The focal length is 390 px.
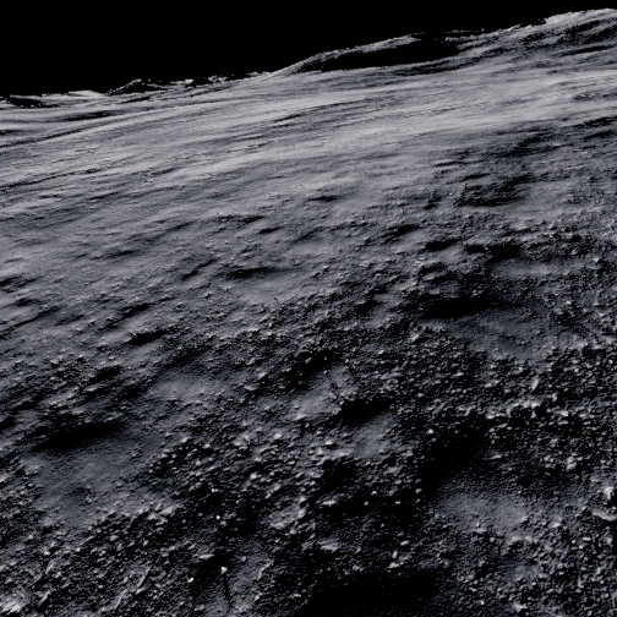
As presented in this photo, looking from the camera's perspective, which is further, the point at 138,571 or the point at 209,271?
the point at 209,271

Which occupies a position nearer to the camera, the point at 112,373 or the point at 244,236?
the point at 112,373

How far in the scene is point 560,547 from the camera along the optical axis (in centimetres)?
370

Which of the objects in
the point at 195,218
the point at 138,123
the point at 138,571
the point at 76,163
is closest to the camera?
the point at 138,571

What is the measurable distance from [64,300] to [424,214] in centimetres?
833

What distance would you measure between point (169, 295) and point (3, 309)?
4.10 meters

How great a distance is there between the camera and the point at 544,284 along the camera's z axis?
635cm

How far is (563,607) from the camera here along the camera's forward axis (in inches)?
134

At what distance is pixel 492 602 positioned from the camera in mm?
3484

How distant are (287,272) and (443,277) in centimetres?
301

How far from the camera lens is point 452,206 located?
9.18 metres

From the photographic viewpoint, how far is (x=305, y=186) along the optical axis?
12151 millimetres

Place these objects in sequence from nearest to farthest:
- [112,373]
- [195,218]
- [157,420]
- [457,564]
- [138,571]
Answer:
1. [457,564]
2. [138,571]
3. [157,420]
4. [112,373]
5. [195,218]

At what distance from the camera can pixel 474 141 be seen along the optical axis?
13.8 m

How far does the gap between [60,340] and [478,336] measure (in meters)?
7.28

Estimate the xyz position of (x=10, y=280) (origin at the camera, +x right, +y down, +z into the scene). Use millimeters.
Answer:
(-7666, -732, 9933)

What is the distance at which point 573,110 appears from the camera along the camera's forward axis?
1616 centimetres

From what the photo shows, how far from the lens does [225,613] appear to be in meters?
3.70

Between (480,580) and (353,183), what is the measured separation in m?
10.2

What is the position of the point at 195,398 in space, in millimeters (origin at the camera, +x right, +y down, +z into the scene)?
(-1625, 1267, 5686)

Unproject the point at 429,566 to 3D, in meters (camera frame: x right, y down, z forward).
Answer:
(1.09, 2.32, 3.75)

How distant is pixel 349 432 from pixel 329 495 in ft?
2.53

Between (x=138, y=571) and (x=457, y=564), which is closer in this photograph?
(x=457, y=564)
